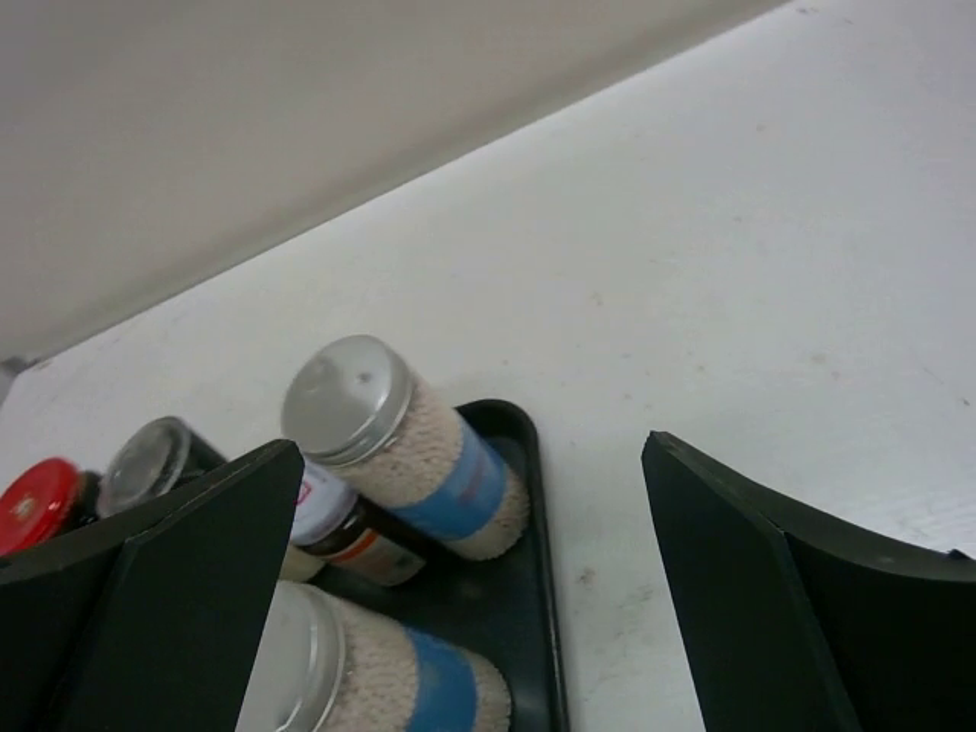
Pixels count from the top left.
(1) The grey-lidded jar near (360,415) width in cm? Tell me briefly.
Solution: 5.4 centimetres, roughly.
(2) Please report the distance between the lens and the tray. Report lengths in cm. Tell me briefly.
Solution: The depth is 32.7 centimetres.
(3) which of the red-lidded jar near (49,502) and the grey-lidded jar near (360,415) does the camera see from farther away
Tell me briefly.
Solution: It would be the red-lidded jar.
